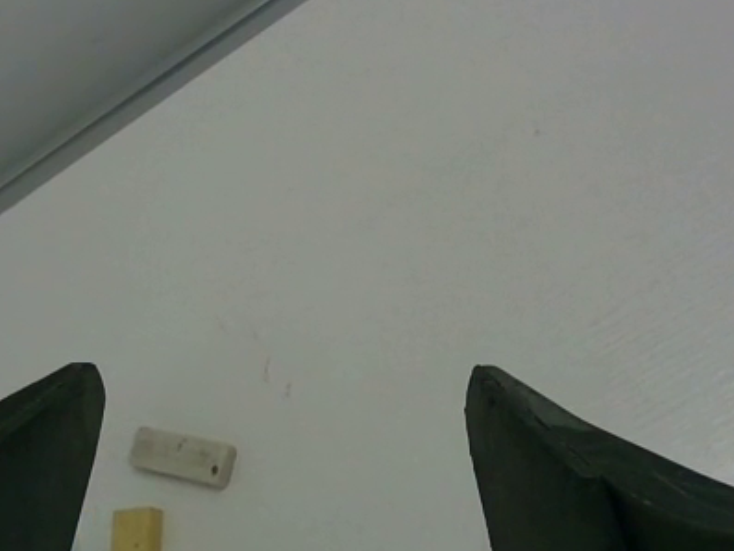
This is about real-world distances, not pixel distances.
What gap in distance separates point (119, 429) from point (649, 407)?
0.843ft

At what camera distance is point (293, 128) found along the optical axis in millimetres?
425

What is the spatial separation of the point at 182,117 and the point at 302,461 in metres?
0.244

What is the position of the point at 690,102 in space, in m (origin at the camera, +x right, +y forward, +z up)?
(0.150, 0.351, 0.080)

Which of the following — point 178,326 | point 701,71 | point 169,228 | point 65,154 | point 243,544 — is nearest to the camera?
point 243,544

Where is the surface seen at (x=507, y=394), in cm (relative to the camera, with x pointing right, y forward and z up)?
(2.4, 12.5, -2.0)

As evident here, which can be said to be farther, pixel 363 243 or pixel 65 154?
pixel 65 154

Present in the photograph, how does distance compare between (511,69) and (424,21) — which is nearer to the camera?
(511,69)

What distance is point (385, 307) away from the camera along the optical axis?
35.4 cm

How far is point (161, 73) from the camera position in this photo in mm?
514

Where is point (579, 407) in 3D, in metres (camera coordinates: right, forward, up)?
(0.087, 0.305, -0.055)

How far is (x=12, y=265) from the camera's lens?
1.485 ft

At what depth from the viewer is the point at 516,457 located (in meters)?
0.116

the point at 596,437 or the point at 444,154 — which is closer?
the point at 596,437

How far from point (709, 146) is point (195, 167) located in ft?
0.909

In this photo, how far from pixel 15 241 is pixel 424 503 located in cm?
32.3

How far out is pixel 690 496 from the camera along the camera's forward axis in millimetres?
83

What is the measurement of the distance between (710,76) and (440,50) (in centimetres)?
13.8

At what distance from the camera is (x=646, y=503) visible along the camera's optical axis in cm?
7.8

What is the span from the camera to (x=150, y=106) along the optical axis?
49.9 cm

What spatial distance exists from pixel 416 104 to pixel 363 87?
1.48 inches

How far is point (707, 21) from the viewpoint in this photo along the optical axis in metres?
0.367

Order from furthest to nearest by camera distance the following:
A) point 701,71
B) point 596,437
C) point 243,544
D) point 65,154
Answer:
point 65,154
point 701,71
point 243,544
point 596,437
